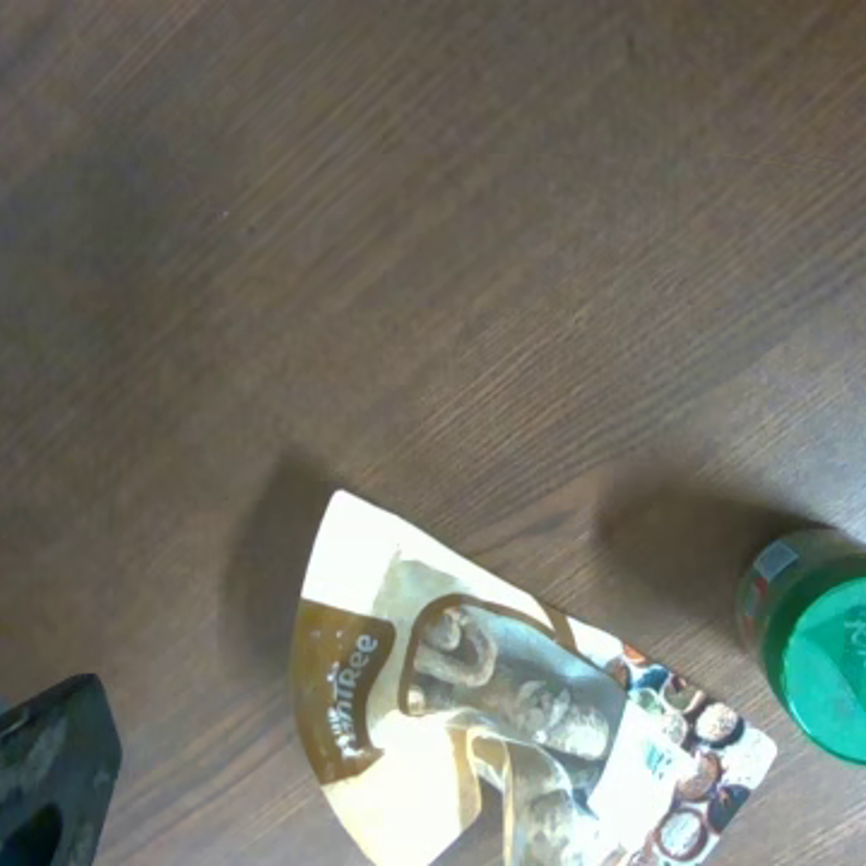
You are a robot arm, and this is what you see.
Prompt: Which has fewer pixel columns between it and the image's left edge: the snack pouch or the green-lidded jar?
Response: the snack pouch

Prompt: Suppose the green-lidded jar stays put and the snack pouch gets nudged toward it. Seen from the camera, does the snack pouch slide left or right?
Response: right

